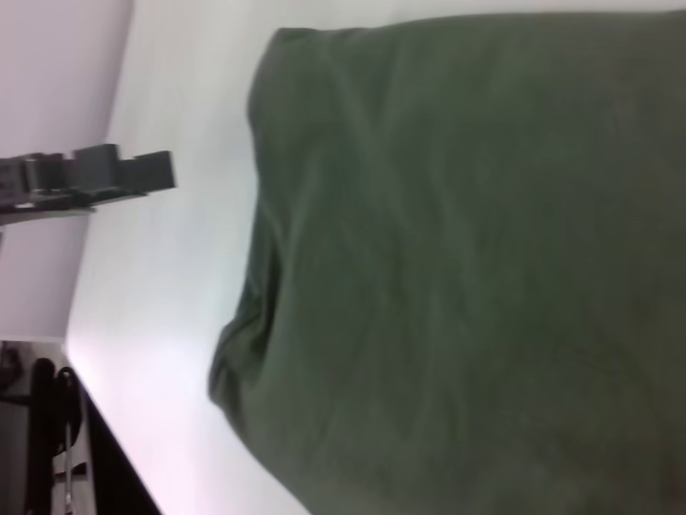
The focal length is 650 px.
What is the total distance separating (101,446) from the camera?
631mm

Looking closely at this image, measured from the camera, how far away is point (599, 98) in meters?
0.217

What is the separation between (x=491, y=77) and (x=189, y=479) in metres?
0.321

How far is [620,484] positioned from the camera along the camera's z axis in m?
0.197

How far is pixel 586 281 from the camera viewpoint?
211 millimetres

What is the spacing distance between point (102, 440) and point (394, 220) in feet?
1.548

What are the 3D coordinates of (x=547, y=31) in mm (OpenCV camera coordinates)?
(71, -82, 236)

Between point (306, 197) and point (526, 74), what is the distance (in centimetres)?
12.7

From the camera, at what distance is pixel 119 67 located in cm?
69.9

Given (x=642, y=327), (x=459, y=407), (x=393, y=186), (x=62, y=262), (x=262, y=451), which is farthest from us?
(x=62, y=262)

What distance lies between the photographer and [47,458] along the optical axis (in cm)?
212.9

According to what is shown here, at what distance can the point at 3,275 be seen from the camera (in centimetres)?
69.8

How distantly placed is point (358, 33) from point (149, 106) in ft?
1.159

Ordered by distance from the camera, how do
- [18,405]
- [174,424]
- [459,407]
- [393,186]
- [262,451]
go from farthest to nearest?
[18,405], [174,424], [262,451], [393,186], [459,407]

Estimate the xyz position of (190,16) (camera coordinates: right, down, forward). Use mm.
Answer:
(-132, -200, 541)

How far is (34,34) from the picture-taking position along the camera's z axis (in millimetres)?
650

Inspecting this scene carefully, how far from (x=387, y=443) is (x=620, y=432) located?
102 mm

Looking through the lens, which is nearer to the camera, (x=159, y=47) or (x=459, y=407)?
(x=459, y=407)

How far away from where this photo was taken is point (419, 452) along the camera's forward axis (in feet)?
0.850

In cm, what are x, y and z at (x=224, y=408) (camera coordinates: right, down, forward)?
(-7.1, 8.4, 36.7)

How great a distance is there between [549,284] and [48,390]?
2166mm

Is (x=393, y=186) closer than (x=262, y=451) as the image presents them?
Yes

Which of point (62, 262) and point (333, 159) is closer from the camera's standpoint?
point (333, 159)
